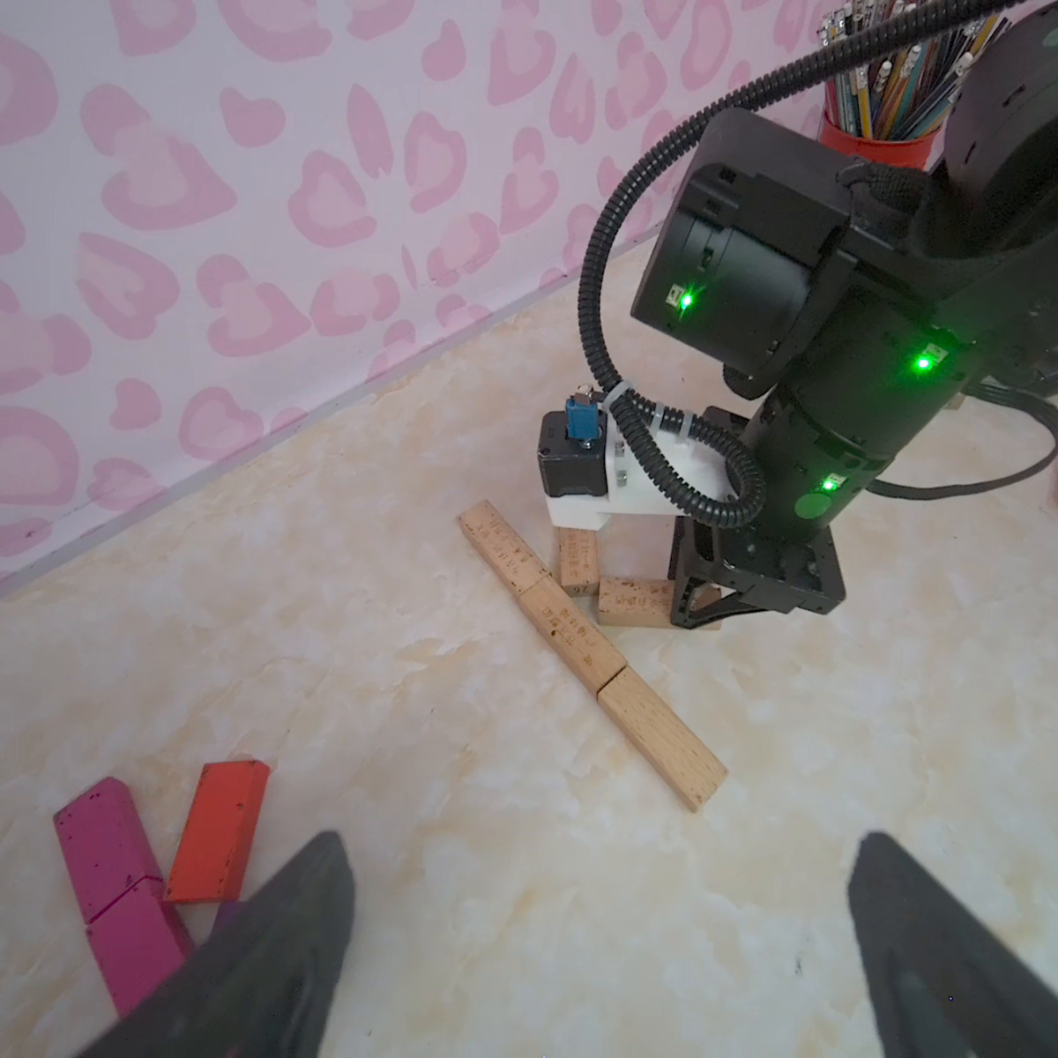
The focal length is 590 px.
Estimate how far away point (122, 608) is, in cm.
39.0
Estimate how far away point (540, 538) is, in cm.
40.7
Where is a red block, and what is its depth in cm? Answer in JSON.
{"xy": [219, 841], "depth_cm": 29.3}
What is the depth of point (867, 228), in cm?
16.9
